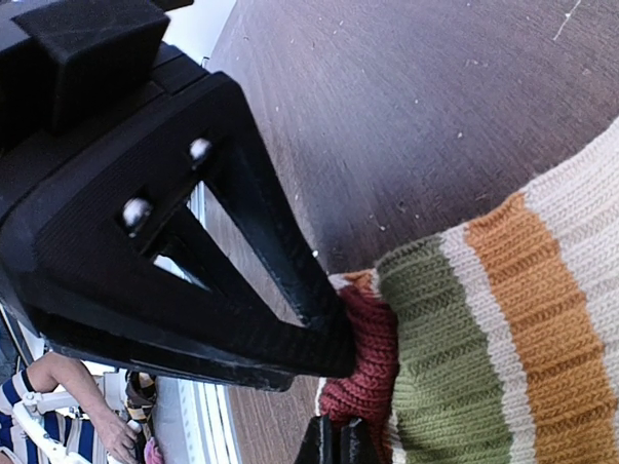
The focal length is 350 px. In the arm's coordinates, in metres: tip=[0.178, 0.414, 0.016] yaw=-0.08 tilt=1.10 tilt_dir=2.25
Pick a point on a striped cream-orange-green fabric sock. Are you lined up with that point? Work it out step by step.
Striped cream-orange-green fabric sock: pixel (525, 305)
Where the gripper would land if it went straight down: (364, 425)
Gap right in the picture ≈ 0.056 m
Gap up in the picture ≈ 0.031 m
Picture right, in the arm's axes = (cos(yaw), sin(yaw)) = (cos(-0.08), sin(-0.08)) = (0.997, -0.080)
Picture up, in the arm's axes = (-sin(yaw), cos(yaw)) = (0.080, 0.997)
Move = gap right * picture right + gap up * picture up = 0.056 * (0.997, -0.080) + 0.031 * (0.080, 0.997) = (0.058, 0.026) m
Target = tip + move = (0.178, 0.414) + (0.058, 0.026) = (0.236, 0.440) m
Length of the move = sqrt(0.058^2 + 0.026^2) = 0.064 m
Lined up (within 0.02 m)? 0.064 >= 0.02, so no
